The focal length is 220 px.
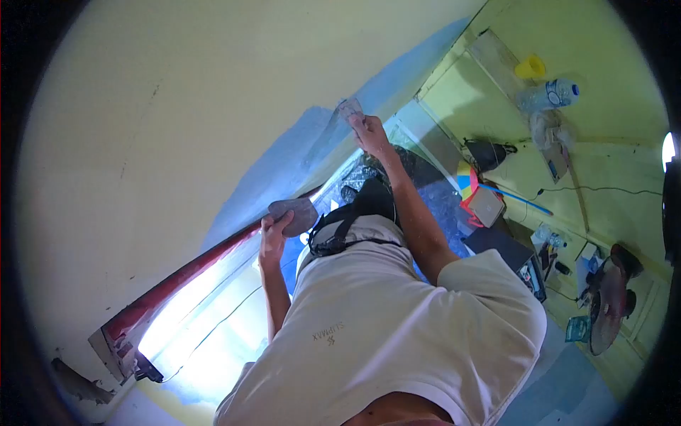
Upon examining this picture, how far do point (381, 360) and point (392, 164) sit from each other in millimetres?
394

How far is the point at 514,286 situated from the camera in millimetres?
184

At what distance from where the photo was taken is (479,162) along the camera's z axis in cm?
150.2

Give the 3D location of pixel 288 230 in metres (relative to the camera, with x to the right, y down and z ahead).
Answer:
(-0.144, 0.046, 0.509)

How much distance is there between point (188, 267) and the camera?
400 millimetres

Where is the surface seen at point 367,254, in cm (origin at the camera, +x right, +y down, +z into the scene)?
(3.5, 7.9, 39.1)

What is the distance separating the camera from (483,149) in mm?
1299

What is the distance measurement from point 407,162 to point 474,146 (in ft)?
2.19

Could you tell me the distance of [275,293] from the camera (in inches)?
17.38

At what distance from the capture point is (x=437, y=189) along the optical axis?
196.2 centimetres

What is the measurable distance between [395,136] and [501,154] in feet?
3.34

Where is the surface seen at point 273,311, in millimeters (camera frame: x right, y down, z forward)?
(-165, 222, 428)

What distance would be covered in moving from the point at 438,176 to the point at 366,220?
1686 mm

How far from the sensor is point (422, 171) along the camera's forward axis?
1940 mm

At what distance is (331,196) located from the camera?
203.6 cm

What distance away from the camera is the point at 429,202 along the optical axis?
2.01 meters

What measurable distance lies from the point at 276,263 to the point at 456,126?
1.71m
